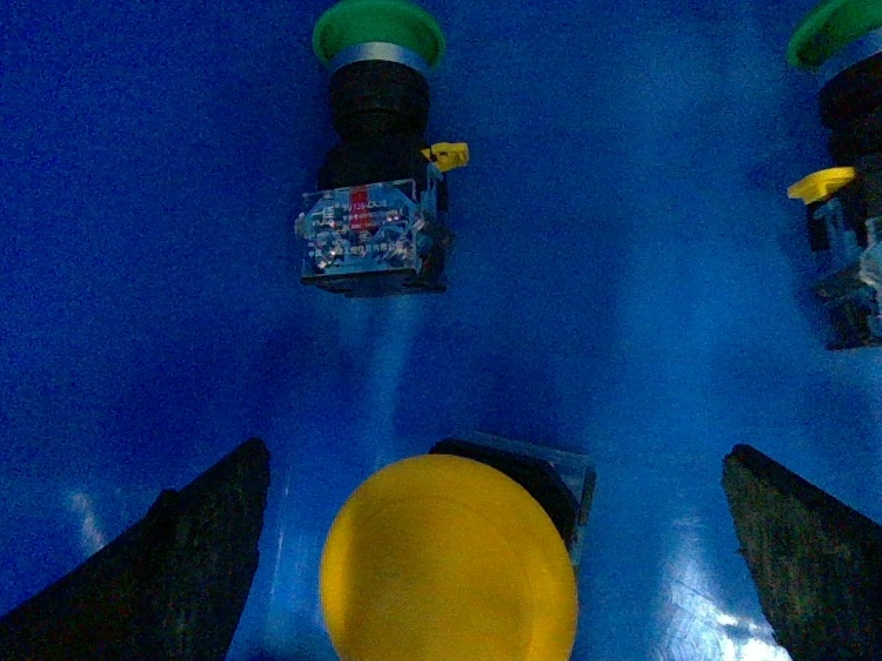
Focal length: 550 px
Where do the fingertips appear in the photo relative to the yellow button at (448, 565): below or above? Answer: Above.
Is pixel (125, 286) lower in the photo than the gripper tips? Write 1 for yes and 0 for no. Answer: 0.
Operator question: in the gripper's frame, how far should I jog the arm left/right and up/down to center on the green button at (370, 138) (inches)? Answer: 1.1 in to the left / 1.6 in up.
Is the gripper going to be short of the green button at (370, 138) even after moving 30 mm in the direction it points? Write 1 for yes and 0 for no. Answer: 1
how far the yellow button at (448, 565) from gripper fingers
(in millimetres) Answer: Approx. 29 mm.
